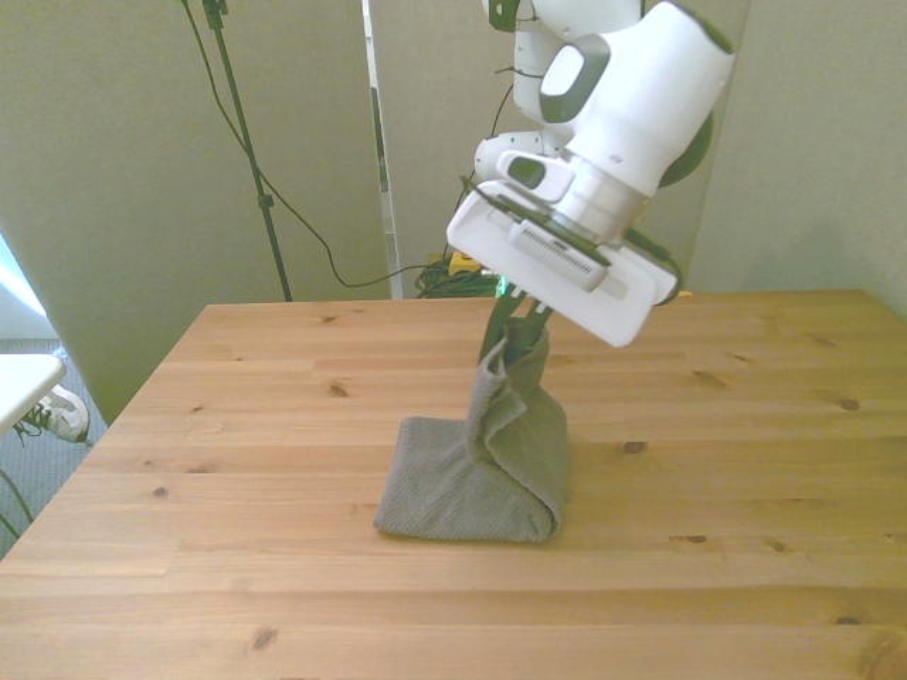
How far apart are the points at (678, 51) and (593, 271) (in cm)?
17.8
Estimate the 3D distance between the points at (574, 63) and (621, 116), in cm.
8.3
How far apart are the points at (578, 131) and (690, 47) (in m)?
0.10
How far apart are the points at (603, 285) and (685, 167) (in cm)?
15.5
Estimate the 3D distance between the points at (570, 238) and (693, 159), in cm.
16.6
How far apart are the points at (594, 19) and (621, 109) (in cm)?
27.2
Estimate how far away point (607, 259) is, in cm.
48.2
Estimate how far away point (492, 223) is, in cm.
50.2
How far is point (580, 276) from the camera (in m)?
0.49
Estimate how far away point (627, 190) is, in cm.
44.2
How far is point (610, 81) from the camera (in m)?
0.44
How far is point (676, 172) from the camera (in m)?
0.54
